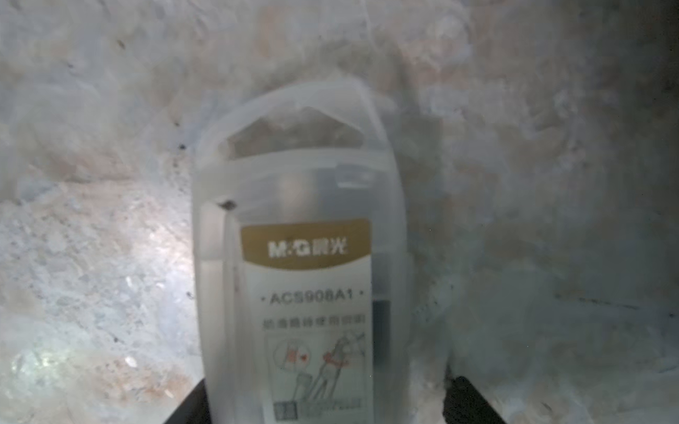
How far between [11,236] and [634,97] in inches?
5.95

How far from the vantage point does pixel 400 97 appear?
7.9 cm

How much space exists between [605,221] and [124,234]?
12.0 cm

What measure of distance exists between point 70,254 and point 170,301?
2.7cm

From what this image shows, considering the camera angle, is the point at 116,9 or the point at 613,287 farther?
the point at 613,287

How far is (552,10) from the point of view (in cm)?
7.6

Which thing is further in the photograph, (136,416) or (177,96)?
(136,416)

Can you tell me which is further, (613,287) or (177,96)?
(613,287)

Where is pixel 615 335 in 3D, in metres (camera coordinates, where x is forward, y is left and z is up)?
(0.101, -0.076, -0.032)

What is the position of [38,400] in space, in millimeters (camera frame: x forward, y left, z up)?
(99, 87, -51)

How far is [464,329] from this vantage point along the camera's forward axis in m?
0.099

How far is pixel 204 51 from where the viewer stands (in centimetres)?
7.4

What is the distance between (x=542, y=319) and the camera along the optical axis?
0.324 ft

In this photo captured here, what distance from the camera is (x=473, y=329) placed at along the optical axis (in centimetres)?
9.9

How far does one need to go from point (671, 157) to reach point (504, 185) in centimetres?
4.0

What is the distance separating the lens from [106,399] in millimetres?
100

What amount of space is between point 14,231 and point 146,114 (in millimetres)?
45

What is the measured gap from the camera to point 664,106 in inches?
3.26

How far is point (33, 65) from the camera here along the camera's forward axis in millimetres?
73

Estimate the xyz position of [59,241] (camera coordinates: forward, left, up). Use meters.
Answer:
(0.085, 0.070, -0.007)

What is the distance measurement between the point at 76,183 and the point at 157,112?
26mm
